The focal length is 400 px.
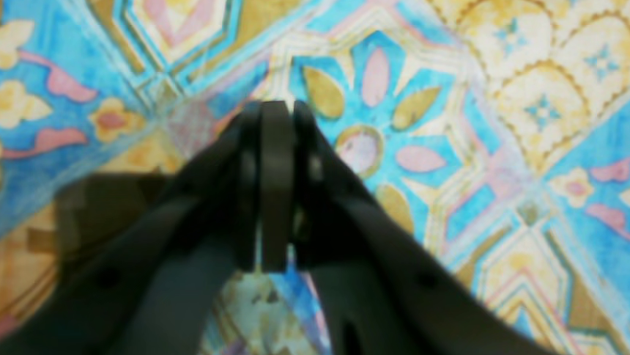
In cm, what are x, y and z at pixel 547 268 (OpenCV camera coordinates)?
(7.7, 3.0, 14.3)

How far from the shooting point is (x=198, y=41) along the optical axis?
11.4 cm

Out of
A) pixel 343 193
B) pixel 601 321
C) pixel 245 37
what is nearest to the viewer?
pixel 343 193

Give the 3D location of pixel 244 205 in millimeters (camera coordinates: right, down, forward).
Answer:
(-17, 6, 92)

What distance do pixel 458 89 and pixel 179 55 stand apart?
0.088m

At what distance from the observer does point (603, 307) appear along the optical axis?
14.8 centimetres

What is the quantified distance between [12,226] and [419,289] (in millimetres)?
107

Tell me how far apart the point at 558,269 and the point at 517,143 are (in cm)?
4.5

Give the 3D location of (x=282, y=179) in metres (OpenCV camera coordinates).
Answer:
(-0.008, 0.000, 0.091)

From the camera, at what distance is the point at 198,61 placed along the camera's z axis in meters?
0.114

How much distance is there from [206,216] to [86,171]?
5.3 cm

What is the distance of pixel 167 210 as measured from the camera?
7.7 cm

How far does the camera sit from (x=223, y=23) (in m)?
0.115

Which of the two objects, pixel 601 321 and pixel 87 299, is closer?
pixel 87 299

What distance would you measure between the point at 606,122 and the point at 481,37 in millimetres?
54

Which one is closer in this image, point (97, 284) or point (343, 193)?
point (97, 284)

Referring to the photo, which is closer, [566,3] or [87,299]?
[87,299]

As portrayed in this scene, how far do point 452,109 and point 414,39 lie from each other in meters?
0.025

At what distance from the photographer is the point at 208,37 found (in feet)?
0.375

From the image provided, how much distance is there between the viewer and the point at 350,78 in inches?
4.87

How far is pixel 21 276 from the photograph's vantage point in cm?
10.5

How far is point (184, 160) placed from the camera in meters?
0.113

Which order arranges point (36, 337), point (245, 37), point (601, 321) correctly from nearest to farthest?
point (36, 337)
point (245, 37)
point (601, 321)
